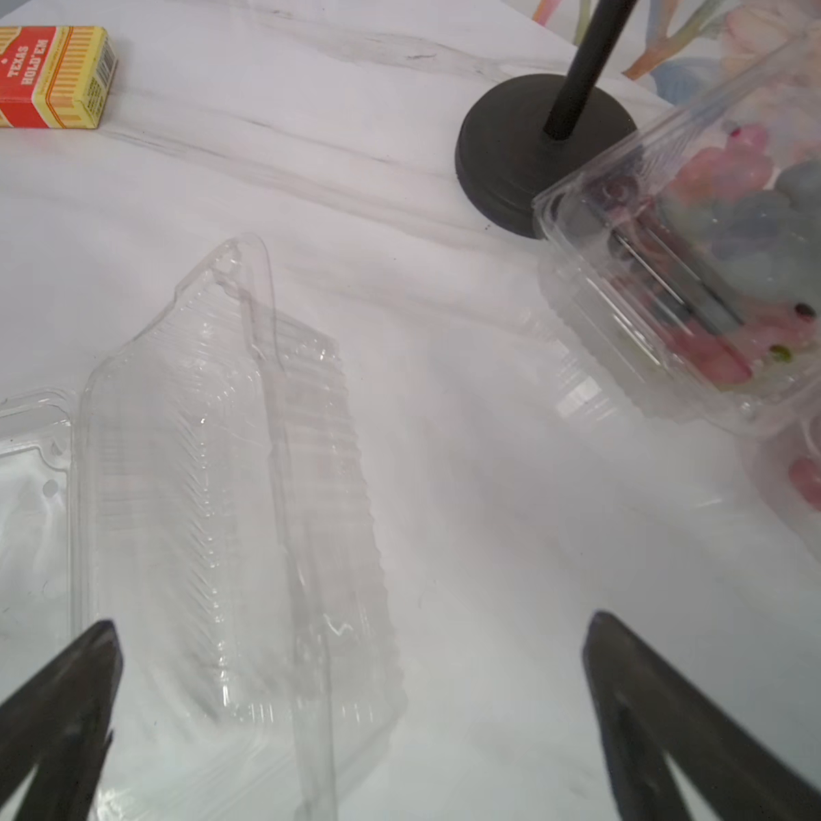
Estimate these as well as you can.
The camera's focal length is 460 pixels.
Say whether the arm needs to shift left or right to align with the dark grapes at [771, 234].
right

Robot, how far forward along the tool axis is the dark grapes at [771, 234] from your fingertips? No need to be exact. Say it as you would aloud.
one hundred forty millimetres

